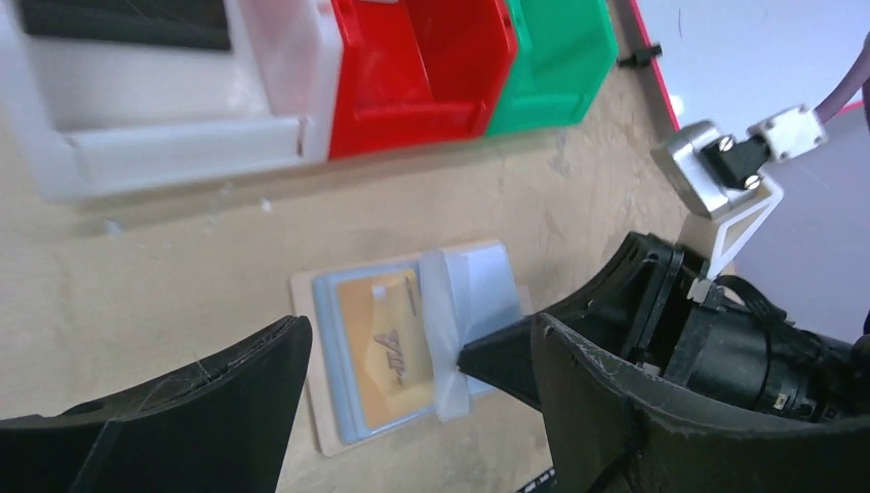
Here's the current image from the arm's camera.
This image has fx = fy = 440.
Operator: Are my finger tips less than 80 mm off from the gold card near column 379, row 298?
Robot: no
